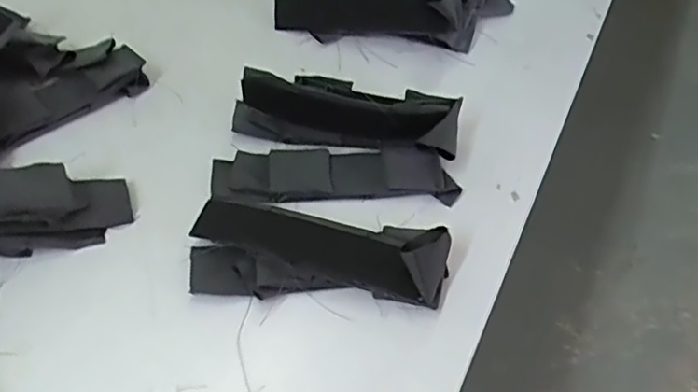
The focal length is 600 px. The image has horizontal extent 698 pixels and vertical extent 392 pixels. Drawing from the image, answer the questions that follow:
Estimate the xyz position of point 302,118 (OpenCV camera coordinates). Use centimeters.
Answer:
(-4.3, -7.2, 55.4)

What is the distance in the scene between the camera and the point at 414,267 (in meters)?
0.440

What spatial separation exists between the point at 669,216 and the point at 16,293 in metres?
1.476

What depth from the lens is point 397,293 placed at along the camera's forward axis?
447 mm

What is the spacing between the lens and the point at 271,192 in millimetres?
504

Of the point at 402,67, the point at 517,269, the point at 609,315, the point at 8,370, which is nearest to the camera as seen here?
the point at 8,370

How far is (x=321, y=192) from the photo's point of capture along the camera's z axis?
0.511 m

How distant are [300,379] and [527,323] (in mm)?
1197

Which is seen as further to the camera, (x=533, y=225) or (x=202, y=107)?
(x=533, y=225)

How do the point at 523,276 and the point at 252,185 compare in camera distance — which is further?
the point at 523,276

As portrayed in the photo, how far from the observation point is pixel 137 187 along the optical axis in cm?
51.7

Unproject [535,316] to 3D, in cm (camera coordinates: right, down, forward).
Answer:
(46.4, 30.1, 149.8)

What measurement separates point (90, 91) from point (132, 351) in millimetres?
271

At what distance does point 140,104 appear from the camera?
1.903ft

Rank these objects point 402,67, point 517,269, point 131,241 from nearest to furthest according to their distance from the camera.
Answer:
point 131,241 < point 402,67 < point 517,269

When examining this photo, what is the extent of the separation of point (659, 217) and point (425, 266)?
1.260 metres

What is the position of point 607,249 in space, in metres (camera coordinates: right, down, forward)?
(0.626, 0.130, 1.458)

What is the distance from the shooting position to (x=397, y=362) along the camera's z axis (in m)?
0.429

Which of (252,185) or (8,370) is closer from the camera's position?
(8,370)

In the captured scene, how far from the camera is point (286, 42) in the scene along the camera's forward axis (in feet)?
2.187

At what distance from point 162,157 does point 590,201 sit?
1265mm

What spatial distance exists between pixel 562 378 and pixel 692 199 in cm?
61.5

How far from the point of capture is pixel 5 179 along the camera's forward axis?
458 mm
